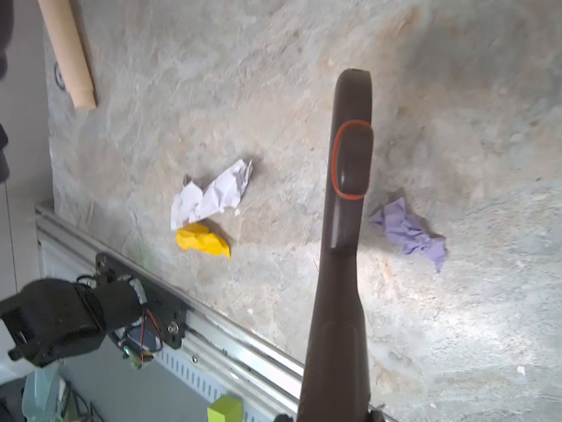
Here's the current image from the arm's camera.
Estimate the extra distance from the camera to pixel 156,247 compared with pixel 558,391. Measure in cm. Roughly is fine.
Approx. 27cm
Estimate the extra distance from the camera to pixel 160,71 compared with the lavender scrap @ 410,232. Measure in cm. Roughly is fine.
Approx. 16cm
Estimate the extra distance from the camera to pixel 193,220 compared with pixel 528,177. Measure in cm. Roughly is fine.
Approx. 19cm
